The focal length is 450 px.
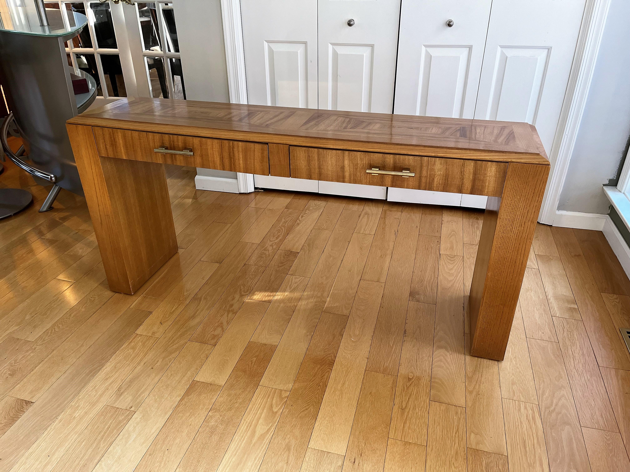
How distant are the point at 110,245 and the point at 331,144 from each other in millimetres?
1045

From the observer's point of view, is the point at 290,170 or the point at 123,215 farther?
the point at 123,215

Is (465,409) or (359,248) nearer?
(465,409)

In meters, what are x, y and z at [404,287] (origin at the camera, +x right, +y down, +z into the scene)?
(0.40, 0.23, 2.00)

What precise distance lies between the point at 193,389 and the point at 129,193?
86 centimetres

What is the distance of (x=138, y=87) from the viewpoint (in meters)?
3.22

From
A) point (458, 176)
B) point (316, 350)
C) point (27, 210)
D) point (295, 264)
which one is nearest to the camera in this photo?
point (458, 176)

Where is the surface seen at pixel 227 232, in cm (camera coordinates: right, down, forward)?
(-48, -2, 246)

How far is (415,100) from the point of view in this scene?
2490mm

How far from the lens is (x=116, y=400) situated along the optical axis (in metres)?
1.44

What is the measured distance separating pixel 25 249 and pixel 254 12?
1.75m

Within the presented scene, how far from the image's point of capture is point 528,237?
137 centimetres

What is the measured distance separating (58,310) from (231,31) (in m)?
1.71

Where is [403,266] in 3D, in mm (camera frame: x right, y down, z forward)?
(423, 144, 2154)

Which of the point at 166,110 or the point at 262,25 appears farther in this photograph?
the point at 262,25

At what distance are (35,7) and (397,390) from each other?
8.74 ft

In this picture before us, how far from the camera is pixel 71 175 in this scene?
2.54 meters

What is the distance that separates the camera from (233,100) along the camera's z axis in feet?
8.81

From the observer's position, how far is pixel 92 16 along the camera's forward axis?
3150 millimetres

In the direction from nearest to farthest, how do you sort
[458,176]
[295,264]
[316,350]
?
[458,176]
[316,350]
[295,264]

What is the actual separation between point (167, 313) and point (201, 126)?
0.78m

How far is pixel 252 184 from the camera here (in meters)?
2.93

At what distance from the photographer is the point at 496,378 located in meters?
1.53
